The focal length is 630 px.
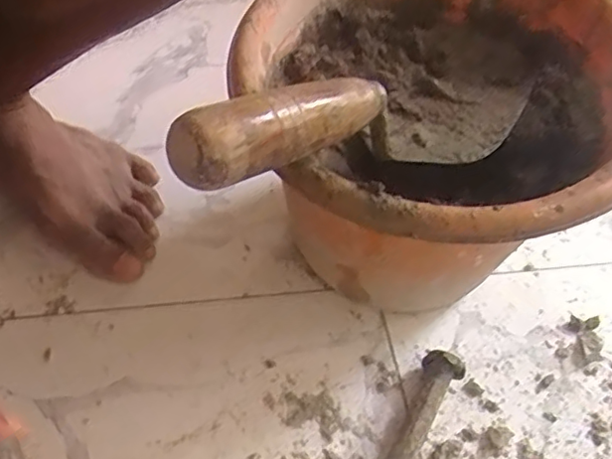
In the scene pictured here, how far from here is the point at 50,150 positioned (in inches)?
18.22

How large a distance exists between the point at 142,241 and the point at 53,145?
3.96 inches

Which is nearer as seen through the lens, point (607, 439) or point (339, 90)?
point (339, 90)

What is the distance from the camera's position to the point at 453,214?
0.973 feet

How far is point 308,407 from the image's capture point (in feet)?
1.347

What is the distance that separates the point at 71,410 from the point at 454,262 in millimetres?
255

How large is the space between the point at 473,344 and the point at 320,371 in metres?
0.111

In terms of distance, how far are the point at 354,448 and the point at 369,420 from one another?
0.021 meters

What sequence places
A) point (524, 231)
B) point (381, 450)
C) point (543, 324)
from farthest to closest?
1. point (543, 324)
2. point (381, 450)
3. point (524, 231)

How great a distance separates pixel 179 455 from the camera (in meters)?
0.382

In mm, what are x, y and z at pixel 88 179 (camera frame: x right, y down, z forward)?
(-163, -37, 468)

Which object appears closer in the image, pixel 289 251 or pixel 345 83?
pixel 345 83

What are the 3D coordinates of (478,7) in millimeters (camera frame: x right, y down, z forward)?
(123, -159, 467)

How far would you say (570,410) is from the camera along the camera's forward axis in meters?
0.423

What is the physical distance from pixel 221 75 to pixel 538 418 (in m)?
0.385

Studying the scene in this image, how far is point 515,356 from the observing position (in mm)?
442

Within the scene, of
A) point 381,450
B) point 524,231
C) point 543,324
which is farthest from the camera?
point 543,324

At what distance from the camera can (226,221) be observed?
19.49 inches

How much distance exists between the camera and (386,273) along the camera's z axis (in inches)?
15.38

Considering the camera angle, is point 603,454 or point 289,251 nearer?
point 603,454

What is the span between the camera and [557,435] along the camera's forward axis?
0.412 m

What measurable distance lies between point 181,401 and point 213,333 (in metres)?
0.053

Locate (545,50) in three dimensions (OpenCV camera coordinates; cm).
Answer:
(16.4, -12.2, 44.6)
